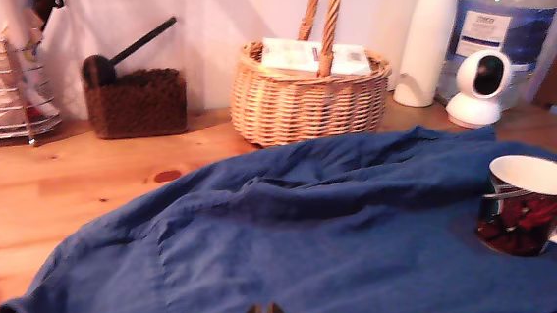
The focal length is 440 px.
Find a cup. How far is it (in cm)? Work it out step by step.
Location: (519, 211)
Endpoints: (516, 155), (516, 255)
Size in the image = 255 - 155 = 100 px
Real size ≈ 10.6 cm
Depth = focal length × real size / size in the image = 440 × 10.6 / 100 = 46.6 cm
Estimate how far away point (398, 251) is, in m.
0.447
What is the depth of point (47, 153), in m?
0.597
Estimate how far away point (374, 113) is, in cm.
60.8
